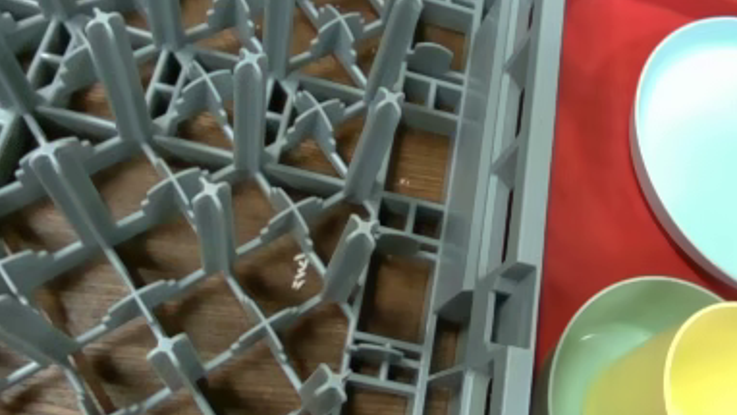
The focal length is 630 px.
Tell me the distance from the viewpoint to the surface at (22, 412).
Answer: The depth at the surface at (22, 412) is 25.3 centimeters.
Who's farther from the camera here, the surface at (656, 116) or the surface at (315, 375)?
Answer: Of the pair the surface at (656, 116) and the surface at (315, 375), the one farther out is the surface at (656, 116).
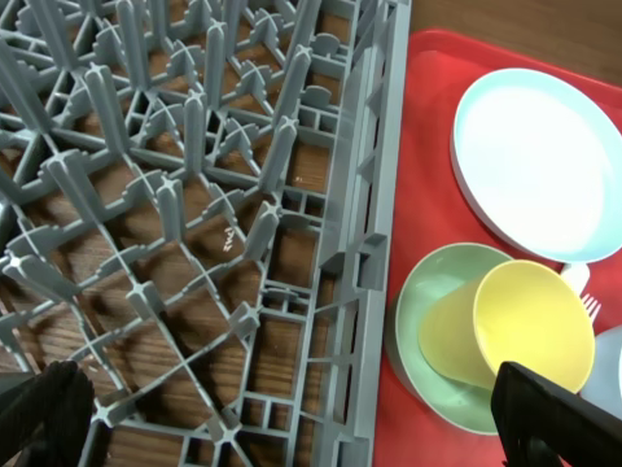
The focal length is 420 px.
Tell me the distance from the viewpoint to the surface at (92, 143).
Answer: The depth at the surface at (92, 143) is 27.8 centimeters.
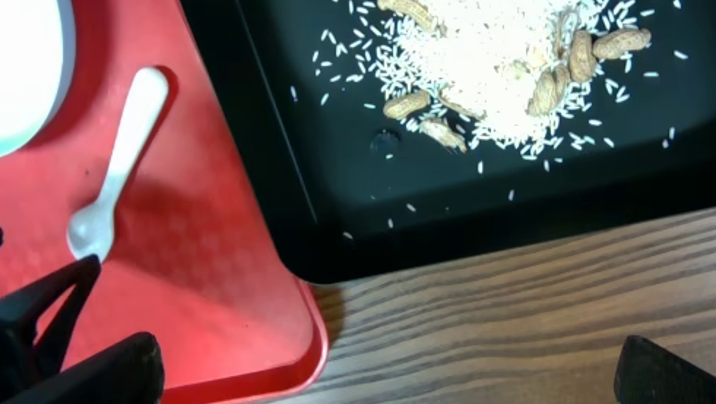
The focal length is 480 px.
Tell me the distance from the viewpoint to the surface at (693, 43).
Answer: The depth at the surface at (693, 43) is 21.3 centimeters.
